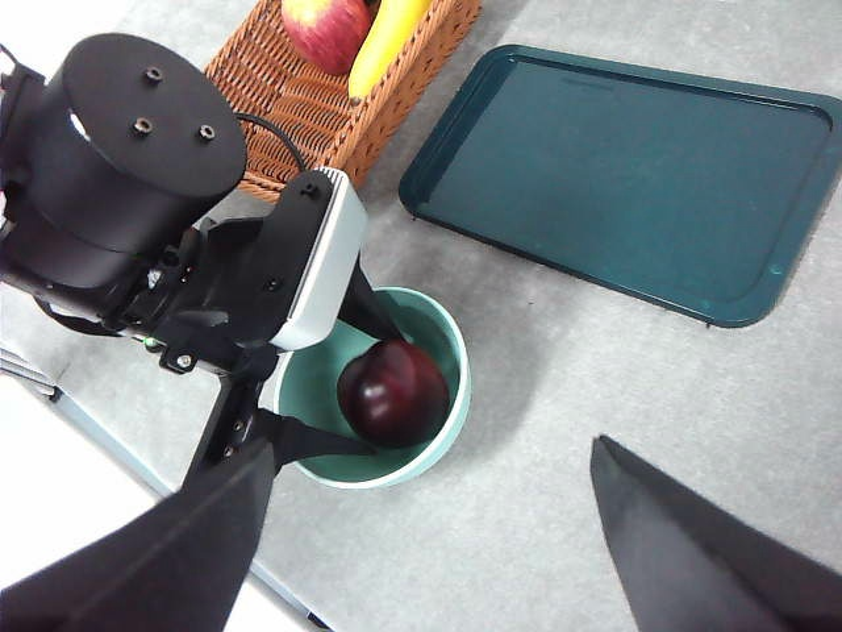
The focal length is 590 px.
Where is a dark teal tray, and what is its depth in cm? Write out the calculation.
Pixel: (617, 173)
Edge pixels: (454, 97), (814, 226)
Apparent size = √((814 - 454)² + (226 - 97)²) = 382 px
Actual size ≈ 27.2 cm
Depth = focal length · actual size / apparent size = 590 · 27.2 / 382 = 42.0 cm
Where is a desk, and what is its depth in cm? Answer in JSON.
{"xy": [565, 396], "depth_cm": 34.8}
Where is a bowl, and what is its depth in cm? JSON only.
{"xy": [311, 385], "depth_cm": 34.1}
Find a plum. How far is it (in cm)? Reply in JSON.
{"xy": [394, 393], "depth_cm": 30.3}
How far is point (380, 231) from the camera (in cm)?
45.2
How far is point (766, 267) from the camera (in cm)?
33.3
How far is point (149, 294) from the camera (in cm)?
22.5
